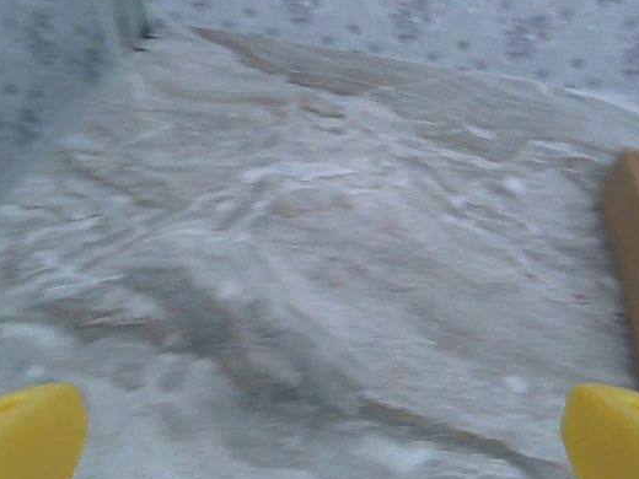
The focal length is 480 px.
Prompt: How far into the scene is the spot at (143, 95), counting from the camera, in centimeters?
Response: 43.7 centimeters

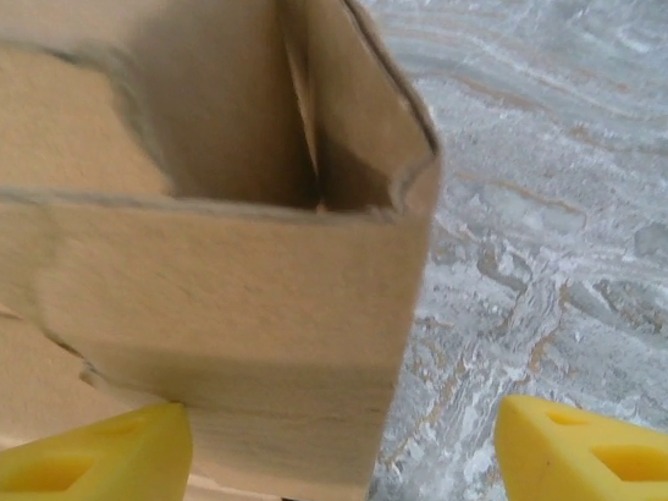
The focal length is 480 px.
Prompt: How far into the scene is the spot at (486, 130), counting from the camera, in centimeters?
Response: 25.7 centimeters

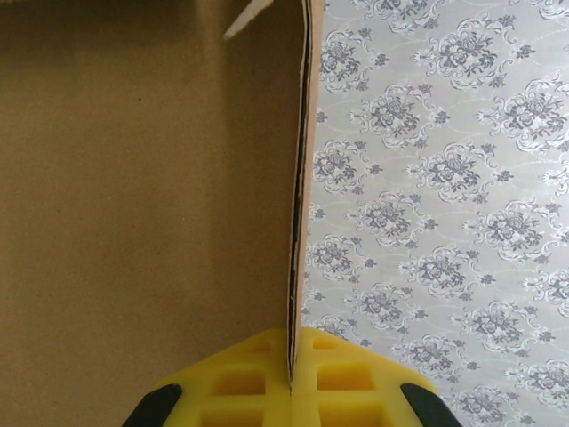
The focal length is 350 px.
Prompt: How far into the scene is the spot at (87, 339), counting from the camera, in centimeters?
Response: 16.0 centimeters

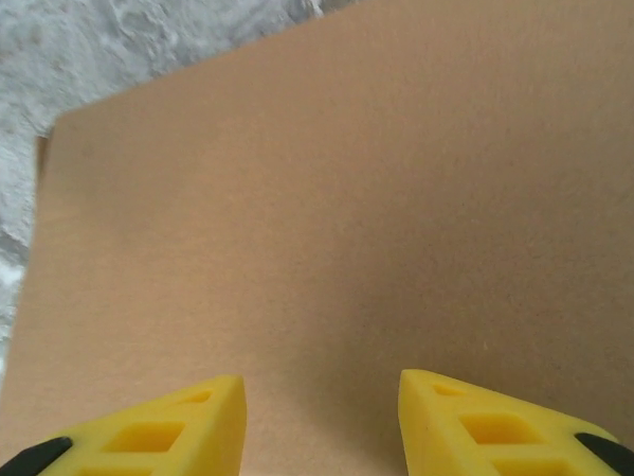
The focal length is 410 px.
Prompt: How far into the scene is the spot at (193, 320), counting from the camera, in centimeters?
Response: 13.7 centimeters

